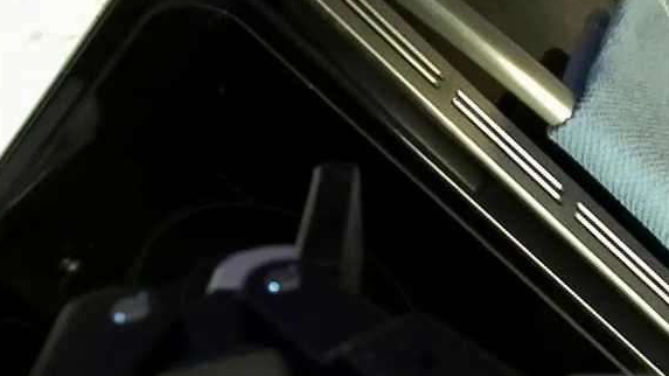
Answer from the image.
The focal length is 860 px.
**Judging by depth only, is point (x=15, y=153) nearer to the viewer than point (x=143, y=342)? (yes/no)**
No.

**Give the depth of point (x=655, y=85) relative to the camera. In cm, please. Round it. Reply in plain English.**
The camera is separated from point (x=655, y=85) by 65 centimetres.

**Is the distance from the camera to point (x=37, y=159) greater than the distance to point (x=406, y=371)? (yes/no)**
Yes.

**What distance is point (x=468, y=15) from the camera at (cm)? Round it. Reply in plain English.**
In camera coordinates, point (x=468, y=15) has a depth of 57 centimetres.

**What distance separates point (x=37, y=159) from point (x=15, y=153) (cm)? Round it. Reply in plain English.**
The real-world distance between point (x=37, y=159) and point (x=15, y=153) is approximately 2 centimetres.

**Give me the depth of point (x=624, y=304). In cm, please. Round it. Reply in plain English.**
Relative to the camera, point (x=624, y=304) sits at a depth of 57 centimetres.

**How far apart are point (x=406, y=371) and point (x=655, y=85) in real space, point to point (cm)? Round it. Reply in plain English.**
Going straight from point (x=406, y=371) to point (x=655, y=85) covers 62 centimetres.

